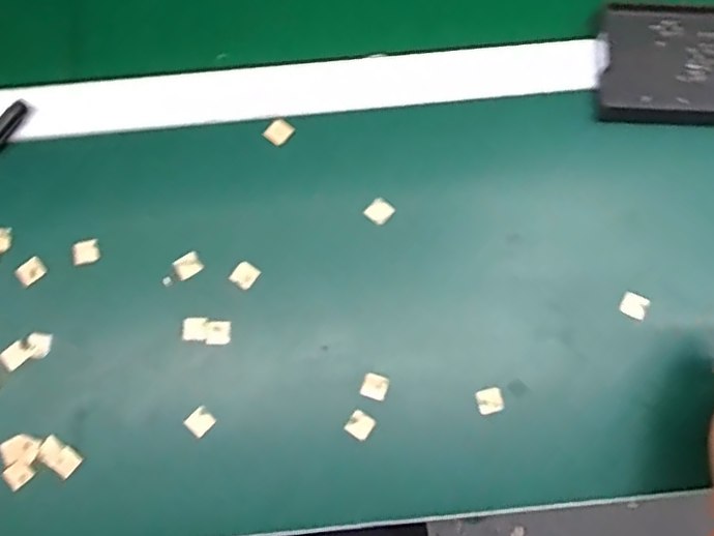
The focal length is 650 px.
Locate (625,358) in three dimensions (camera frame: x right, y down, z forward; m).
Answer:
(0.191, 0.064, 0.463)

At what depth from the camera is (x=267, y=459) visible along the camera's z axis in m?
0.47

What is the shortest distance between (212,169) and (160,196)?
1.69 inches

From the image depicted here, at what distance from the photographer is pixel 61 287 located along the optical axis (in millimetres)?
473

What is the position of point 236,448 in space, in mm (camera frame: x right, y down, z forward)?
(-86, 128, 464)

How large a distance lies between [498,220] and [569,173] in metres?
0.07

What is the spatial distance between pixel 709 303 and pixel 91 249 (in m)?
0.45

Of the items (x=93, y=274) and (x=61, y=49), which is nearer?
(x=93, y=274)

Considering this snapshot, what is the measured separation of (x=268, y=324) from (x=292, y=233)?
69mm

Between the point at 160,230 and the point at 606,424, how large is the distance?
1.141 feet

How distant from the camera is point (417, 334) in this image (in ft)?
1.57

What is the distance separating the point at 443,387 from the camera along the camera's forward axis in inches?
18.68

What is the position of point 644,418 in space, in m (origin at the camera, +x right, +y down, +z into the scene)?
(0.201, 0.105, 0.456)

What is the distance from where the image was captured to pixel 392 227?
48.0cm

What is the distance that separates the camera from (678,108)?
481mm

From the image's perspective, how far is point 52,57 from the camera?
52.6 centimetres

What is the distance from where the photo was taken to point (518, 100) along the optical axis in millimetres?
496

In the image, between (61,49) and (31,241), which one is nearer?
(31,241)

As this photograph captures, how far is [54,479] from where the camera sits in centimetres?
44.3

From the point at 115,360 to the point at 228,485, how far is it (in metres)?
0.12
